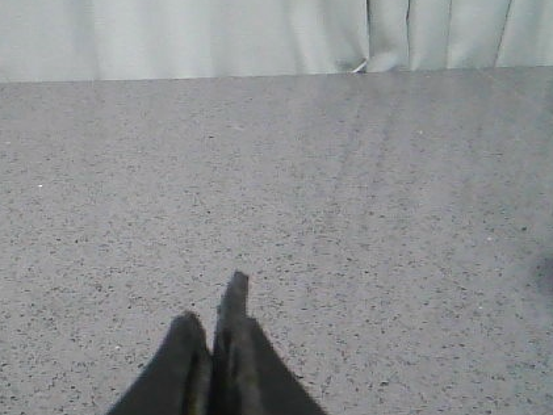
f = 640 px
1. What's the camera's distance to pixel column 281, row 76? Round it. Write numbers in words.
eighty-three centimetres
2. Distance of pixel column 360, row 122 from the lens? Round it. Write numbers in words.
seventy centimetres
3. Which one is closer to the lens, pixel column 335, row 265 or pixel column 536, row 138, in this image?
pixel column 335, row 265
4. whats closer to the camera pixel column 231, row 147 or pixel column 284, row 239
pixel column 284, row 239
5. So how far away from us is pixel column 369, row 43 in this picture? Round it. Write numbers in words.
eighty-four centimetres
